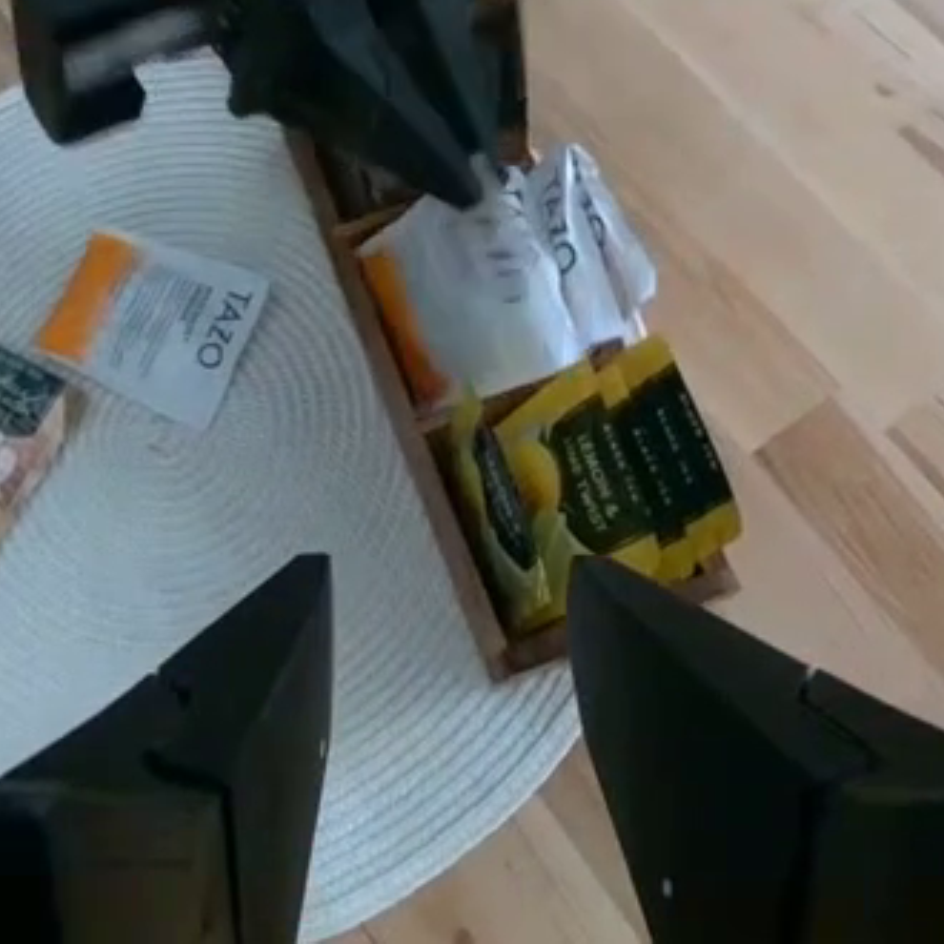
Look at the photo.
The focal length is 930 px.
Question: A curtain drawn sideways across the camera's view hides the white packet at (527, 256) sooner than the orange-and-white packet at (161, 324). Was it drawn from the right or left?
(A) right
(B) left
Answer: A

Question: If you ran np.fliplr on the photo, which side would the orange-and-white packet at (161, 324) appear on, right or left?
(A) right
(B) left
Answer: A

